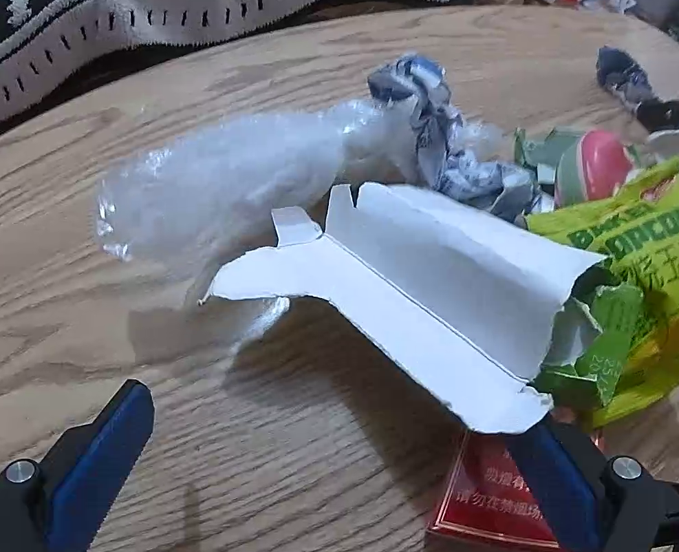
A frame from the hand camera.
Q1. What's the camera depth reading for the spot at (470, 297)? Measure in mm.
A1. 115 mm

Q2. In three-dimensional space, how far apart are the spot at (54, 374) and the spot at (470, 297)? Measure in mm.
A2. 170 mm

Q3. Guess how far the spot at (29, 320) is from the lens. Measure in mm.
A3. 164 mm

Q4. Work out how far the spot at (47, 149) is from the camera's viewpoint. Measure in mm.
A4. 225 mm

Q5. Is the spot at (194, 111) or the spot at (54, 374) the nearer one?
A5. The spot at (54, 374)

